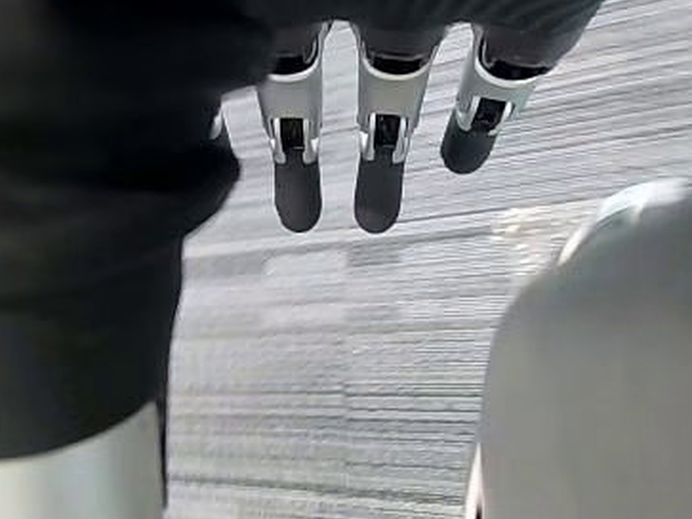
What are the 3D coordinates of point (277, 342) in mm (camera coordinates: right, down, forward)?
(-78, 93, 653)

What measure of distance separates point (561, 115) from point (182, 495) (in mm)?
582

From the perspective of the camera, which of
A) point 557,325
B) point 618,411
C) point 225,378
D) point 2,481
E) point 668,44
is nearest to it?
point 2,481

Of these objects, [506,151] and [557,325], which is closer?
[557,325]

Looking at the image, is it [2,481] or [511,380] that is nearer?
[2,481]

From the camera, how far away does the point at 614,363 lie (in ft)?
0.439

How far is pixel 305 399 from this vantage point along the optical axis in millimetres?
623

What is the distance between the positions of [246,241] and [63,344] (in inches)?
25.89

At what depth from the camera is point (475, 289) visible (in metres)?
0.569

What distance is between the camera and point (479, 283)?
0.568 m

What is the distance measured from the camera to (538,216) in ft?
1.827

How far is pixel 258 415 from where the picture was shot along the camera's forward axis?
644 millimetres

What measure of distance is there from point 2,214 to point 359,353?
57.4cm

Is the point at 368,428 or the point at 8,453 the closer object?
the point at 8,453

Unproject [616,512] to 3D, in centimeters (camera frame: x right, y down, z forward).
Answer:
(5.7, 5.3, 12.3)

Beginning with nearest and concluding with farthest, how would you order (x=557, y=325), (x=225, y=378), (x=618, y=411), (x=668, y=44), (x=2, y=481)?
1. (x=2, y=481)
2. (x=618, y=411)
3. (x=557, y=325)
4. (x=668, y=44)
5. (x=225, y=378)

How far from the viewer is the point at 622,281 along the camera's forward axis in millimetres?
145

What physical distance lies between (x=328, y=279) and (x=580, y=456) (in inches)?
20.24

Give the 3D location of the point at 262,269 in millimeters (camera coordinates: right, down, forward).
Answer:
(-100, 11, 684)

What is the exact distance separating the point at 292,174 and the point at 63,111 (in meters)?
0.112

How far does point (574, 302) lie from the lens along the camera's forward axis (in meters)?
0.152

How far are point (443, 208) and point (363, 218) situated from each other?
434mm

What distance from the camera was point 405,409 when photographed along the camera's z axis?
575 mm
